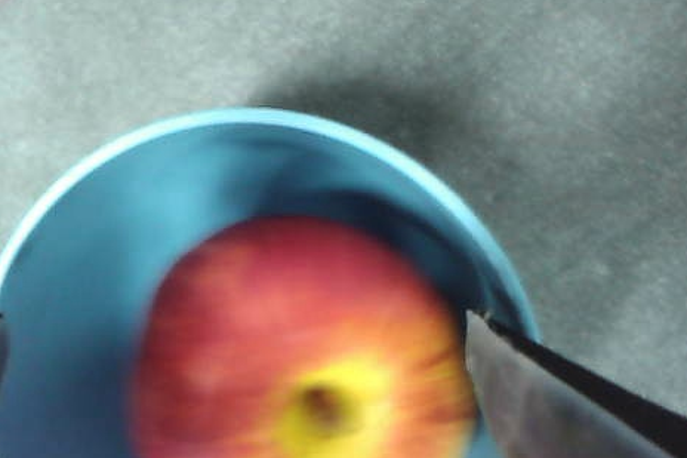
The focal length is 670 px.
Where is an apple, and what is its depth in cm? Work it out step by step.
Location: (299, 386)
Opposite edges: (140, 350), (472, 421)
Apparent size = √((472 - 140)² + (421 - 350)²) = 340 px
Real size ≈ 6.9 cm
Distance = focal length · real size / apparent size = 670 · 6.9 / 340 = 13.6 cm
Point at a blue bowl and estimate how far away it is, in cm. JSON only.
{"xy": [85, 260], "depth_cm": 16.7}
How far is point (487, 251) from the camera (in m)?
0.128
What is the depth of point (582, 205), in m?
0.179
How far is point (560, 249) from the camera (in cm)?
18.1
